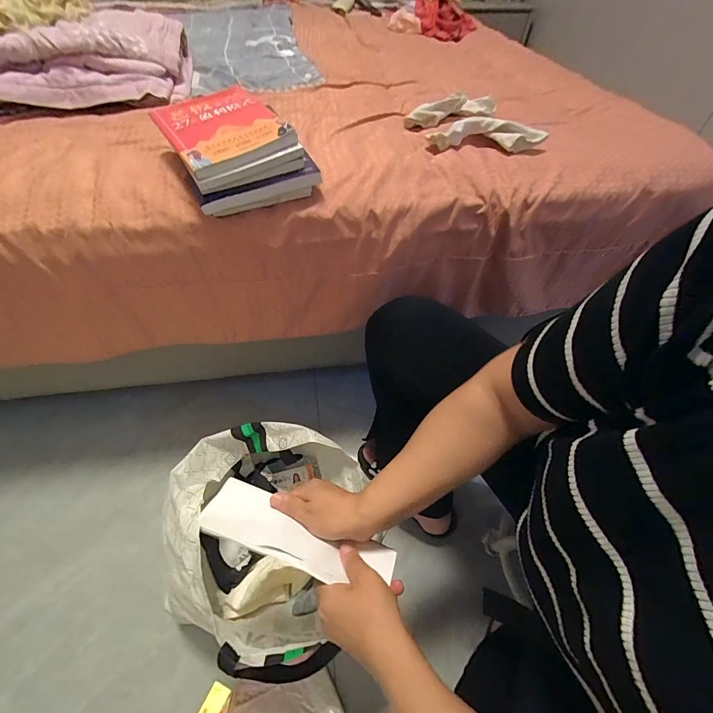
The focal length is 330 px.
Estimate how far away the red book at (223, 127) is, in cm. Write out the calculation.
Edge pixels: (150, 113), (296, 140)
Actual size ~ 21.4 cm
Size in pixels = sqrt((296 - 150)**2 + (140 - 113)**2) = 148 px
Distance from the camera = focal length * actual size / size in pixels = 330 * 21.4 / 148 = 47.7 cm
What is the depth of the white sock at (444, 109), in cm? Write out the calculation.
Edge pixels: (403, 121), (495, 103)
Actual size ~ 18.3 cm
Size in pixels = sqrt((495 - 403)**2 + (121 - 103)**2) = 94 px
Distance from the camera = focal length * actual size / size in pixels = 330 * 18.3 / 94 = 64.2 cm
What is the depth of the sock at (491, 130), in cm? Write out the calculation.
Edge pixels: (426, 135), (546, 139)
Actual size ~ 19.9 cm
Size in pixels = sqrt((546 - 426)**2 + (139 - 135)**2) = 120 px
Distance from the camera = focal length * actual size / size in pixels = 330 * 19.9 / 120 = 54.7 cm
